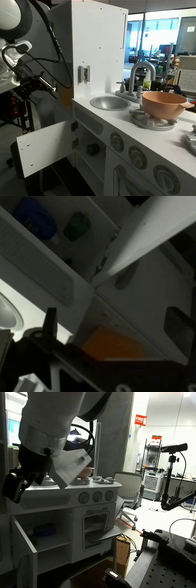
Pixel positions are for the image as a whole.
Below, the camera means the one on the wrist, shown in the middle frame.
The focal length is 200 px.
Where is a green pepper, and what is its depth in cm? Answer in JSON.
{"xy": [77, 226], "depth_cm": 42.5}
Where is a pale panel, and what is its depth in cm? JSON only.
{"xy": [161, 226], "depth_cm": 24.0}
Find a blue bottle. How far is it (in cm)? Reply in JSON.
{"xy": [36, 219], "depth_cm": 44.4}
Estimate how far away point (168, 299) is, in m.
0.436
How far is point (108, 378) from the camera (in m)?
0.072
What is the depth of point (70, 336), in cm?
27.1
